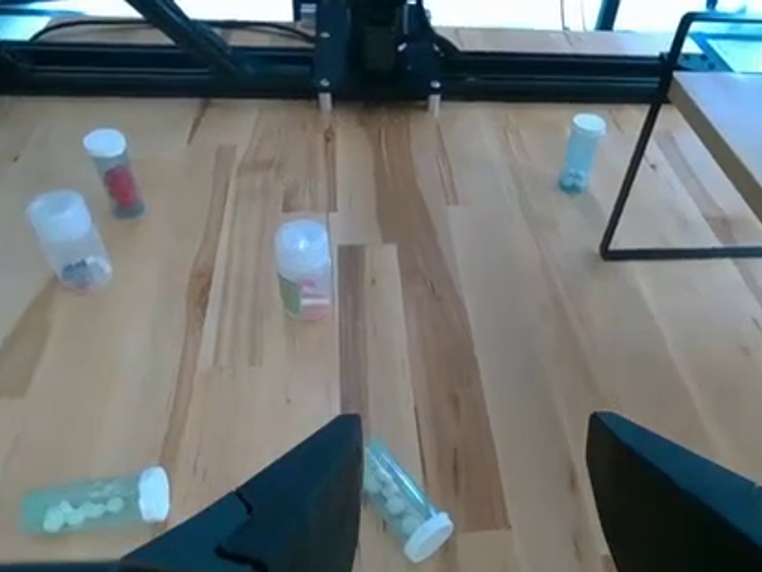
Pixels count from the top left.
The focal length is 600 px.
From the jaws, how far left or right is the white cap at column 435, row 530, in cm? Positive means right.
Answer: -0.8
how about the white cap at column 435, row 530, up or down from the gripper's centerline in the gripper cam?
Answer: down
What's the range from the camera to the white cap at column 435, row 530, in cm?
Answer: 28.8
